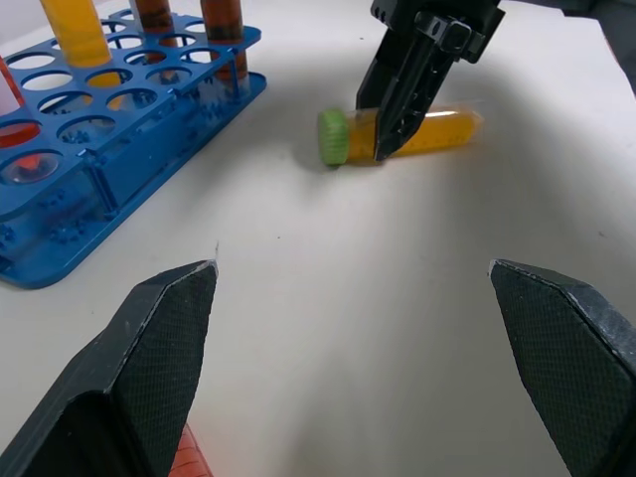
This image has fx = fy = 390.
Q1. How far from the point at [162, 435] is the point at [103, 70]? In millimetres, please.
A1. Approximately 260 mm.

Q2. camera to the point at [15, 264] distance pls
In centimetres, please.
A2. Around 18.9 cm.

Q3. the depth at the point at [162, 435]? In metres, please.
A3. Roughly 0.068 m from the viewpoint.

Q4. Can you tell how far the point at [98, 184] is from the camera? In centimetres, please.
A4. Depth: 20.0 cm.

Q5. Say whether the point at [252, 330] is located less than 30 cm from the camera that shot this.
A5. Yes.

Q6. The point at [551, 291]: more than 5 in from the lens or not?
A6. No.

